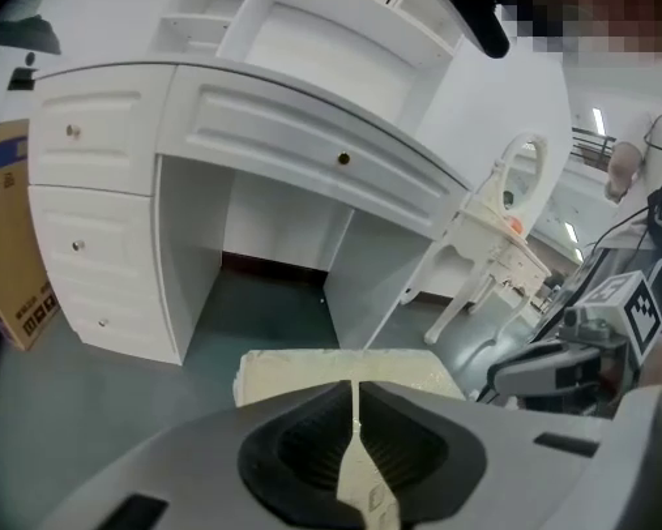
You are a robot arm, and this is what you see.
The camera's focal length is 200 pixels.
* **which nearer point (500, 186) vs point (393, 278):** Point (393, 278).
* **farther object (point (504, 278) | point (189, 393)):** Point (504, 278).
* **depth order point (247, 274) vs point (358, 118) - farther:** Point (247, 274).
* **point (470, 131) z-depth:** 81.7 cm.
